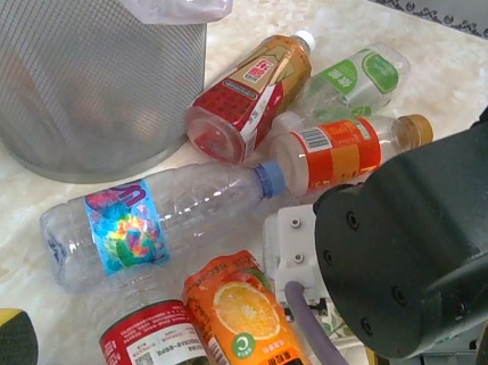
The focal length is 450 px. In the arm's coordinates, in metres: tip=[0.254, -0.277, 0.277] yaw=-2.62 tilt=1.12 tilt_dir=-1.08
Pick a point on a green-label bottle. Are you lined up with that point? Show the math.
Green-label bottle: at (356, 83)
Where the gripper would land if lowered straight down: below the image
Gap right in the image: about 0.110 m
Gap up in the image: about 0.313 m
Image right, in the arm's axes = (cos(yaw), sin(yaw)) = (cos(-2.62), sin(-2.62)) = (-0.867, -0.498)
Image up, in the arm's axes = (-sin(yaw), cos(yaw)) = (0.498, -0.867)
Move = gap right * image right + gap up * image up = 0.110 * (-0.867, -0.498) + 0.313 * (0.498, -0.867) = (0.061, -0.326) m
Target = tip + move = (0.254, -0.277) + (0.061, -0.326) = (0.315, -0.603) m
Distance to move = sqrt(0.061^2 + (-0.326)^2) = 0.332 m
Lined up (within 0.02 m)? 0.332 >= 0.02, so no
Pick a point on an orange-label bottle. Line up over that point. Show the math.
Orange-label bottle: at (335, 151)
Where the gripper would land if lowered straight down: below the image
Gap right in the image: about 0.079 m
Gap up in the image: about 0.220 m
Image right, in the arm's axes = (cos(yaw), sin(yaw)) = (cos(-2.62), sin(-2.62)) = (-0.867, -0.498)
Image up, in the arm's axes = (-sin(yaw), cos(yaw)) = (0.498, -0.867)
Move = gap right * image right + gap up * image up = 0.079 * (-0.867, -0.498) + 0.220 * (0.498, -0.867) = (0.041, -0.230) m
Target = tip + move = (0.254, -0.277) + (0.041, -0.230) = (0.295, -0.507) m
Distance to move = sqrt(0.041^2 + (-0.230)^2) = 0.234 m
Lined up before moving (within 0.02 m)? 0.234 >= 0.02, so no
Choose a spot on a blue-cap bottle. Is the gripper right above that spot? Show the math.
Blue-cap bottle: at (151, 225)
Where the gripper would land if lowered straight down: below the image
Gap right in the image: about -0.066 m
Gap up in the image: about 0.140 m
Image right, in the arm's axes = (cos(yaw), sin(yaw)) = (cos(-2.62), sin(-2.62)) = (-0.867, -0.498)
Image up, in the arm's axes = (-sin(yaw), cos(yaw)) = (0.498, -0.867)
Move = gap right * image right + gap up * image up = -0.066 * (-0.867, -0.498) + 0.140 * (0.498, -0.867) = (0.127, -0.089) m
Target = tip + move = (0.254, -0.277) + (0.127, -0.089) = (0.381, -0.366) m
Distance to move = sqrt(0.127^2 + (-0.089)^2) = 0.155 m
Lined up (within 0.02 m)? 0.155 >= 0.02, so no
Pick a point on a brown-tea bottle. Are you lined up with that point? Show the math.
Brown-tea bottle: at (244, 100)
Where the gripper would land if lowered straight down: below the image
Gap right in the image: about 0.000 m
Gap up in the image: about 0.271 m
Image right, in the arm's axes = (cos(yaw), sin(yaw)) = (cos(-2.62), sin(-2.62)) = (-0.867, -0.498)
Image up, in the arm's axes = (-sin(yaw), cos(yaw)) = (0.498, -0.867)
Move = gap right * image right + gap up * image up = 0.000 * (-0.867, -0.498) + 0.271 * (0.498, -0.867) = (0.135, -0.235) m
Target = tip + move = (0.254, -0.277) + (0.135, -0.235) = (0.389, -0.512) m
Distance to move = sqrt(0.135^2 + (-0.235)^2) = 0.271 m
Lined up (within 0.02 m)? 0.271 >= 0.02, so no
